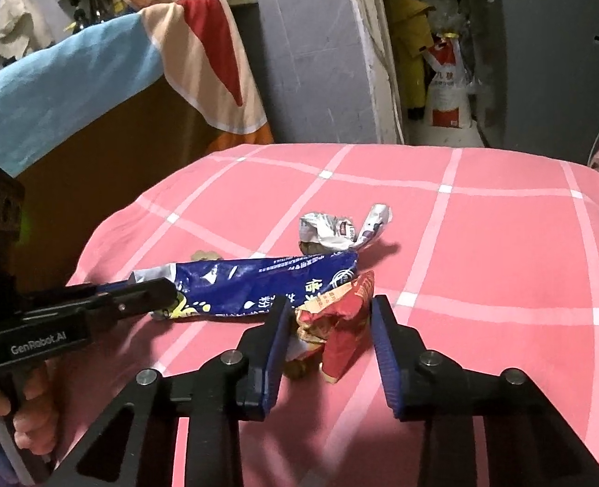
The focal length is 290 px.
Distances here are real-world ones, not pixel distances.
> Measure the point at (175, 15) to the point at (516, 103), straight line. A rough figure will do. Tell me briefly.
Somewhere around 96 cm.
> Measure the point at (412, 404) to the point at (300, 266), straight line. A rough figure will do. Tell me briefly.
Somewhere around 10 cm.
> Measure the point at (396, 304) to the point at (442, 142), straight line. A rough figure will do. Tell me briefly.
Somewhere around 130 cm.
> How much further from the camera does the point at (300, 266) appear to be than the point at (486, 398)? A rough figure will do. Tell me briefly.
Depth difference is 9 cm.
